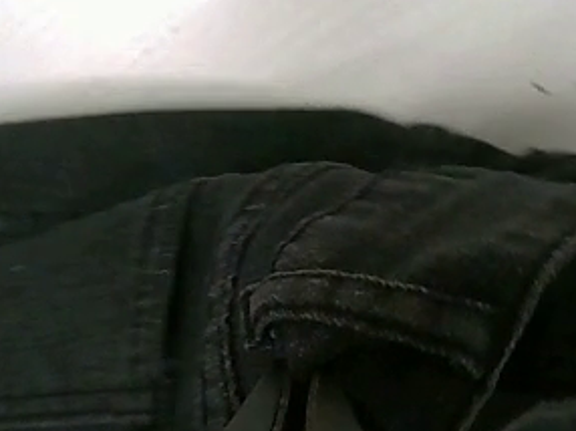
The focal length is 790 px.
Operator: How far away does pixel [97, 355] sit from the point where this was shot?
Robot: Around 264 mm.
Operator: How much distance separates the camera from pixel [39, 31]?
Robot: Around 268 mm.
Operator: Quick one: depth of pixel [3, 79]?
Robot: Around 275 mm.
Operator: How far off is pixel [482, 43] from pixel [97, 355]?
Robot: Around 166 mm.
